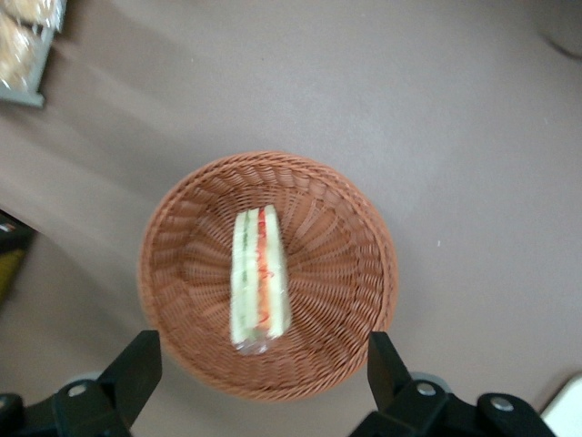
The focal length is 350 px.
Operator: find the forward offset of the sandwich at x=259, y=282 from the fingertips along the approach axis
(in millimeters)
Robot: Still 183 mm.
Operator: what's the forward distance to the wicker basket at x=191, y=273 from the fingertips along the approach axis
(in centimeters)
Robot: Still 27.4 cm.
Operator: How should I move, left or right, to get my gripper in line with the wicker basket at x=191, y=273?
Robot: Pretty sure it's left.
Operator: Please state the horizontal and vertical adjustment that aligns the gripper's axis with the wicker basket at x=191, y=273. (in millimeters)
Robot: The gripper should go 114 mm to the left and 57 mm down.
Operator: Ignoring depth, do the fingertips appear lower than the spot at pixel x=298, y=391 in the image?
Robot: No.
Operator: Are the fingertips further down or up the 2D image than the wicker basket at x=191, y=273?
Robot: The fingertips are further down in the 2D image.
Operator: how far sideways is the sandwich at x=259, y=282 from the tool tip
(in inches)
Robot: From here, 0.8 in to the left.
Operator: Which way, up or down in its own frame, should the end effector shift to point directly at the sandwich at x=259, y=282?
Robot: In gripper coordinates, the vertical direction toward the sandwich at x=259, y=282 is down.
